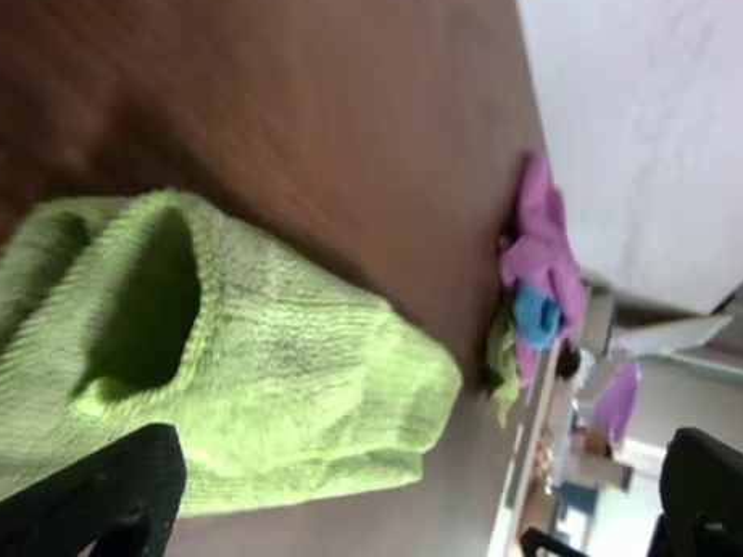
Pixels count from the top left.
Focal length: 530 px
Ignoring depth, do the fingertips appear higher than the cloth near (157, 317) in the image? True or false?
False.
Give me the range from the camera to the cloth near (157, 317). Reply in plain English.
Looking through the camera, the cloth near (157, 317) is about 15.2 centimetres away.
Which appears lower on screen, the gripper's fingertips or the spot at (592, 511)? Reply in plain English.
In the photo, the spot at (592, 511) appears lower than the gripper's fingertips.
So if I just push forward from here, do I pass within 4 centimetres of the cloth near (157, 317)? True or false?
False
